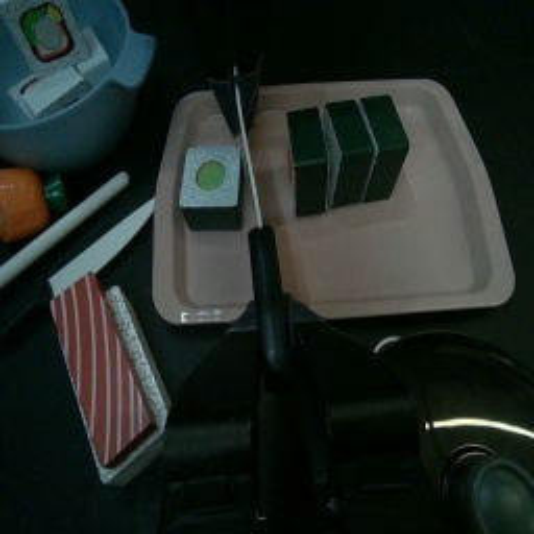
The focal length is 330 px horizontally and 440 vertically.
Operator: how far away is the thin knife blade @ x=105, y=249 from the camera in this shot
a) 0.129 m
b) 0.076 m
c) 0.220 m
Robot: c
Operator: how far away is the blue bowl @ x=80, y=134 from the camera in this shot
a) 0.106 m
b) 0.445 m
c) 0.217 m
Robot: c
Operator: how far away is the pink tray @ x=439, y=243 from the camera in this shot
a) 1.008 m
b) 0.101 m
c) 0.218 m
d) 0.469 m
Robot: c
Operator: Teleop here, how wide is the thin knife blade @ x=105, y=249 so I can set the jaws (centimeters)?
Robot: 1.5 cm
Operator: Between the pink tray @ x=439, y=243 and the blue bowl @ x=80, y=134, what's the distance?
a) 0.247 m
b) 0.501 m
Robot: a
